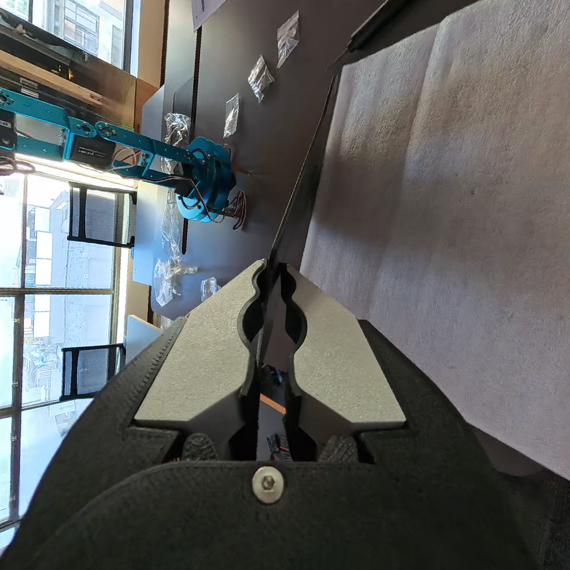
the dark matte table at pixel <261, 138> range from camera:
43.5 centimetres
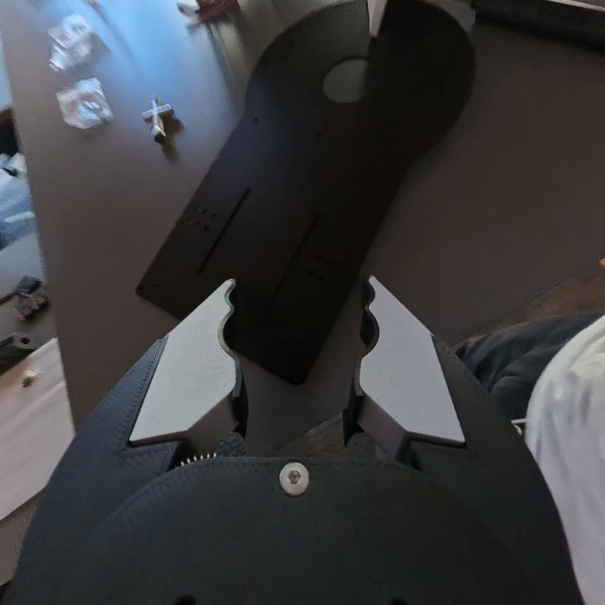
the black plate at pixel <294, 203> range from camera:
17.0 centimetres
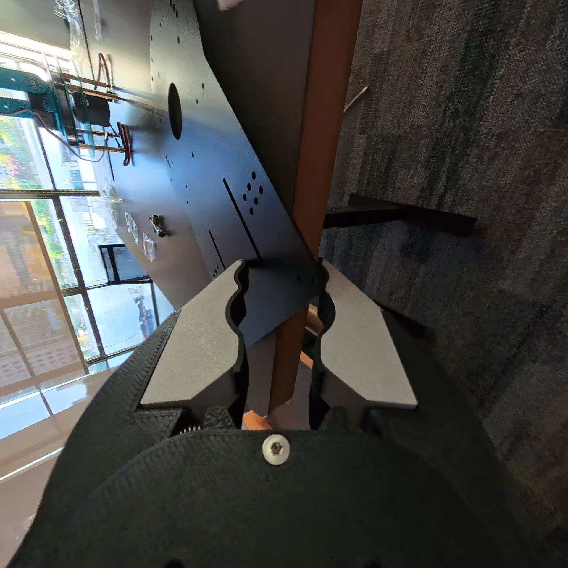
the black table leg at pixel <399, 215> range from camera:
99.5 centimetres
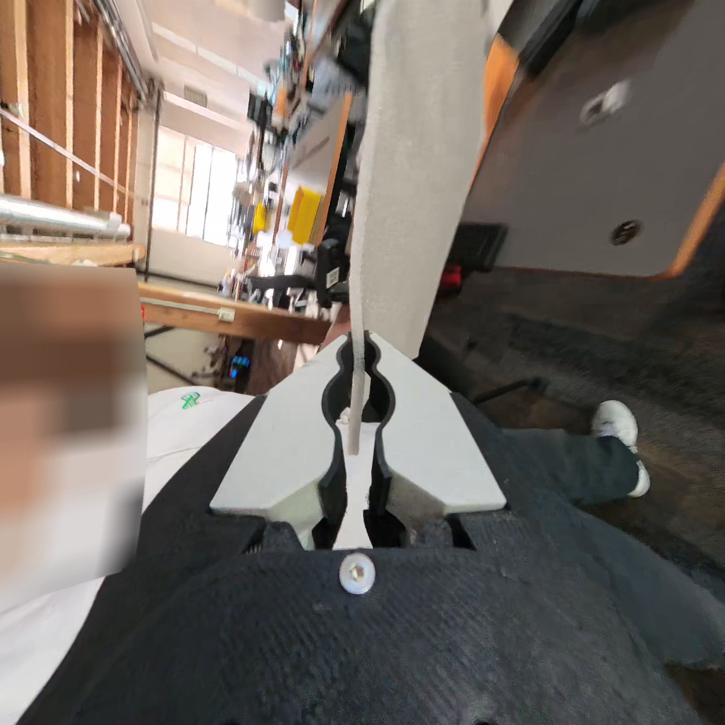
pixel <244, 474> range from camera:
7.1 centimetres
